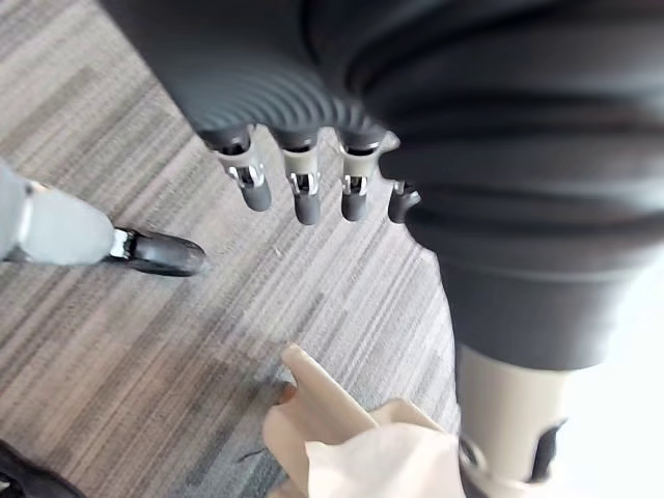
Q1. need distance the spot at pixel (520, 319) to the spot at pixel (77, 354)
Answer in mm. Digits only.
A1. 589

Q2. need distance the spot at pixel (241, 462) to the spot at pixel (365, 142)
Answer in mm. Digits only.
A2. 604

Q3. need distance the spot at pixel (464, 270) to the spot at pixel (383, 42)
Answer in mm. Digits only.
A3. 41

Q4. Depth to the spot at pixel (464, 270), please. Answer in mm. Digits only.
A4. 58

